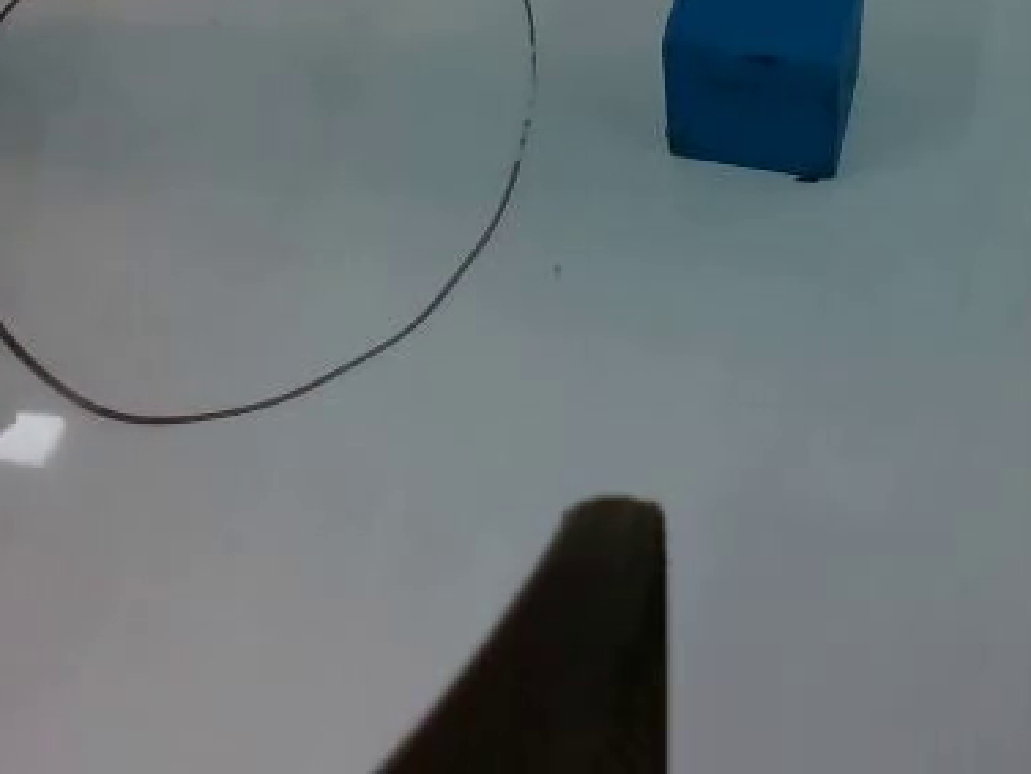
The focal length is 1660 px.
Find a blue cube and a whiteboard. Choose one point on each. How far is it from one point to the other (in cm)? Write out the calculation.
Blue cube: at (772, 6), depth ≈ 45.6 cm
Whiteboard: at (250, 129), depth ≈ 50.0 cm
Difference in the image plane ≈ 15.9 cm
Depth difference = 50.0 − 45.6 = 4.4 cm
Straight-line distance = √(difference in the image plane² + depth difference²) = √(15.9² + 4.4²) = 16.5 cm
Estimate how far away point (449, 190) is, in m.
0.48
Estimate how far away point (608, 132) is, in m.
0.50
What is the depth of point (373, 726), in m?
0.38
